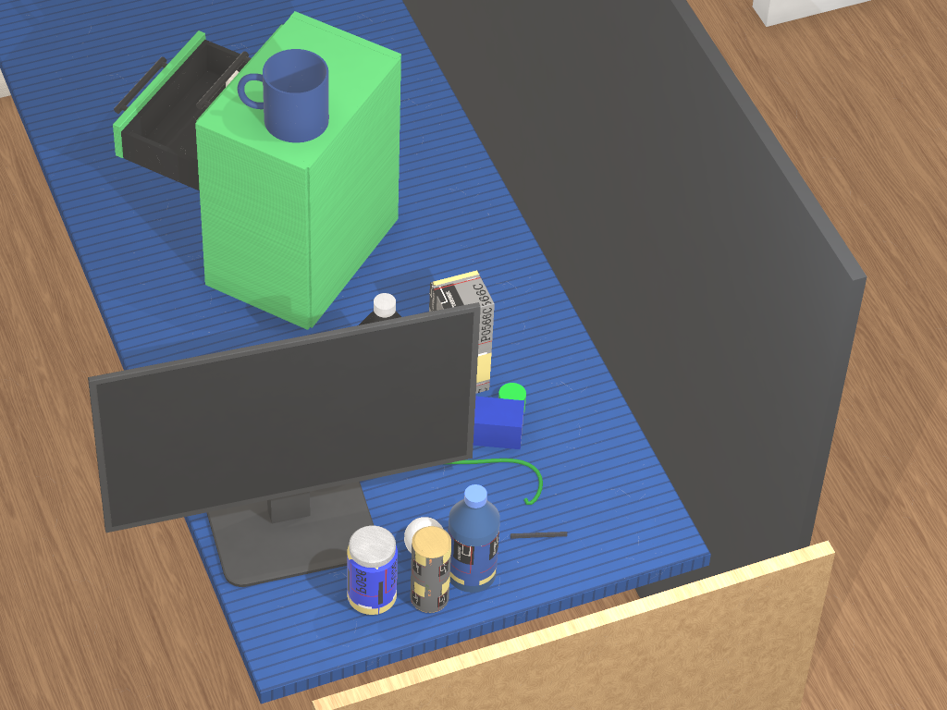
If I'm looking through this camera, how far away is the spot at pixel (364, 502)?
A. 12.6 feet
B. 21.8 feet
A. 12.6 feet
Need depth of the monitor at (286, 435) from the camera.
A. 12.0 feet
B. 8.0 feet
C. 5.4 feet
A. 12.0 feet
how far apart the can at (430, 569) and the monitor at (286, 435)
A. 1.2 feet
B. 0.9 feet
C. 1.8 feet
B. 0.9 feet
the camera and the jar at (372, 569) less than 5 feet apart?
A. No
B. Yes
A. No
